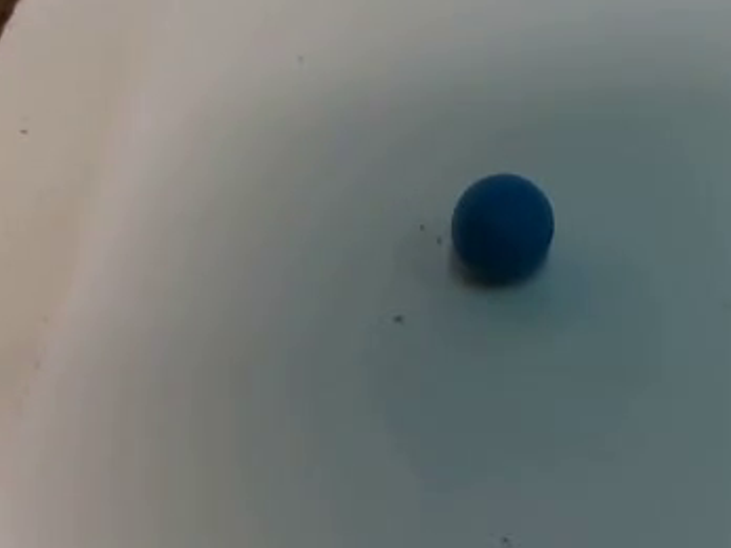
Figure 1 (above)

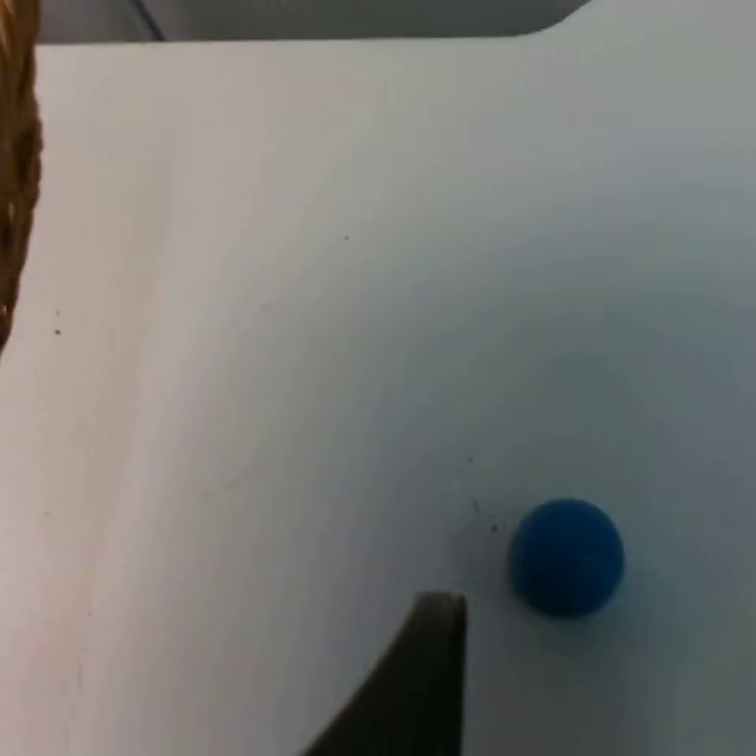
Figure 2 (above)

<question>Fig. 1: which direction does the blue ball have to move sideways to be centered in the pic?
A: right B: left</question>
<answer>B</answer>
